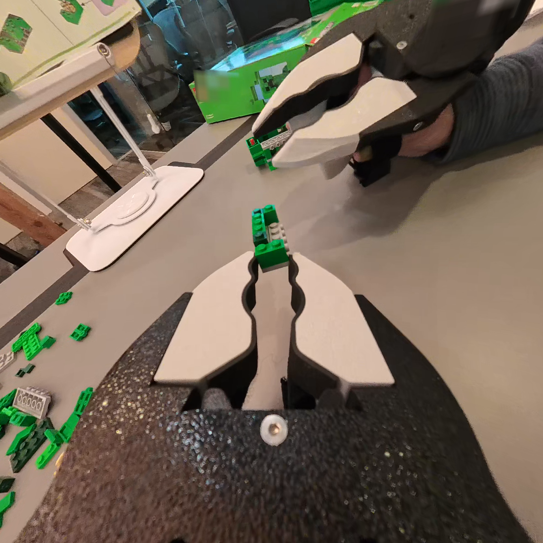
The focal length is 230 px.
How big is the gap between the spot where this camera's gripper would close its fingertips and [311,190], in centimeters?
14.8

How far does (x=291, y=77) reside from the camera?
15.6 centimetres

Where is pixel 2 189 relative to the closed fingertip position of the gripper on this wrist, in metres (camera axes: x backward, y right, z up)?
(-1.458, -1.895, 0.571)

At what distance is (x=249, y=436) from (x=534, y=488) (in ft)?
0.43

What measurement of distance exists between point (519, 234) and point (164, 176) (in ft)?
1.55

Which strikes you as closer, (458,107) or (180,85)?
(458,107)

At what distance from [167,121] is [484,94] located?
3.18 meters

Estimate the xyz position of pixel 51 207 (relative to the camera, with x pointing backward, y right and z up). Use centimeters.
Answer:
(-262.8, -254.3, 73.6)

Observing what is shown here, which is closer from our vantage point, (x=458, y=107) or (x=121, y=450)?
(x=121, y=450)

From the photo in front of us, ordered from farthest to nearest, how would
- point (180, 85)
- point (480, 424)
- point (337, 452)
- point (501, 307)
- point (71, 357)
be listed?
point (180, 85)
point (71, 357)
point (501, 307)
point (480, 424)
point (337, 452)

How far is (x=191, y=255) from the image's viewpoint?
0.26 meters

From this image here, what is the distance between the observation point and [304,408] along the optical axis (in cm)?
13.7

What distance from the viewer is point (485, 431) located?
0.351 ft

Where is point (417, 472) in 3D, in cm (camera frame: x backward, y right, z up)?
(-4.4, 2.8, -3.9)

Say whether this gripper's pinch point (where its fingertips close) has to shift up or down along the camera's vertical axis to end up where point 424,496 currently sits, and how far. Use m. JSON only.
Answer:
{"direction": "down", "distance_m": 0.049}

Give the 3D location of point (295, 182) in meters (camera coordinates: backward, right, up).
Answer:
(-0.279, 0.030, 0.109)

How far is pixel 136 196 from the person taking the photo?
0.38 meters

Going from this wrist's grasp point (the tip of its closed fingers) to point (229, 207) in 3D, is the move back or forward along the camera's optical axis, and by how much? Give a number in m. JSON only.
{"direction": "forward", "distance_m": 0.149}

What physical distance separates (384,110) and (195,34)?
13.021 feet

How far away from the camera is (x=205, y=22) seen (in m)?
2.74

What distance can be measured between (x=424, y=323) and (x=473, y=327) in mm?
24

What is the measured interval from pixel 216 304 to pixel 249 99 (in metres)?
0.49

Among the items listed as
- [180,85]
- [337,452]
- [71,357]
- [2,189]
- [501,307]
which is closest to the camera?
[337,452]

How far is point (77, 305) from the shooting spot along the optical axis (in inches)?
10.79

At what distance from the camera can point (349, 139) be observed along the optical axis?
0.460 feet

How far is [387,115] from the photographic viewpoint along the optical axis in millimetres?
138

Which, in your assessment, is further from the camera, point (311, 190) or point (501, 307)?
point (311, 190)
